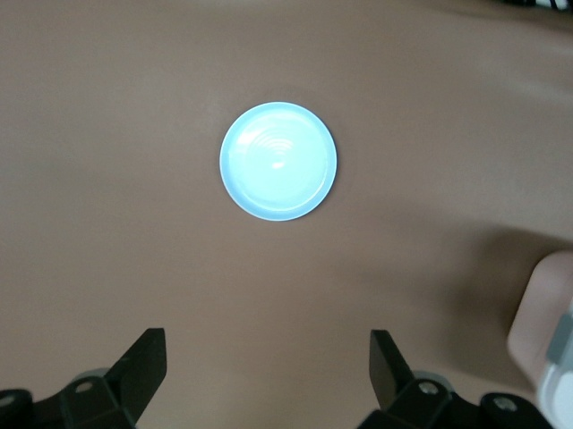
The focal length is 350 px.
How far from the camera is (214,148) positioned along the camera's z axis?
573 millimetres

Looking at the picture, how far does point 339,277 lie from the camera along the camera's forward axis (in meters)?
0.580

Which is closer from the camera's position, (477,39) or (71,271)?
(477,39)

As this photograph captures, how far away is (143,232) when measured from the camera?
60.7 cm

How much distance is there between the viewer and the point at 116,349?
645 millimetres

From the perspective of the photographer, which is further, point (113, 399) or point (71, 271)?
point (71, 271)

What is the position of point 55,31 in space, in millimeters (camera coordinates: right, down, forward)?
(-391, -312, 574)

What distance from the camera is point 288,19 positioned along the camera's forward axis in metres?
0.533

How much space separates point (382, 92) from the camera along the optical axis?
53.3 cm

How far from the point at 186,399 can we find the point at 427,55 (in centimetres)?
71.9

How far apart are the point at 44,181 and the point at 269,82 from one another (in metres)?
0.438

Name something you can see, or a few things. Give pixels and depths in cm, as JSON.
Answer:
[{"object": "blue plate", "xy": [277, 161], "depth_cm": 55.7}]

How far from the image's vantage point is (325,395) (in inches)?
24.15

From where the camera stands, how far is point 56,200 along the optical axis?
2.021ft

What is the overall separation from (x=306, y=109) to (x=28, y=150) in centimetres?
49.7

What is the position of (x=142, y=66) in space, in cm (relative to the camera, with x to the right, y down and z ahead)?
(-24.1, -25.0, 56.6)

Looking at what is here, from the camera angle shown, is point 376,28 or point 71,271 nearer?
point 376,28

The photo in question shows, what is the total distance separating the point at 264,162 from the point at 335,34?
0.224 metres
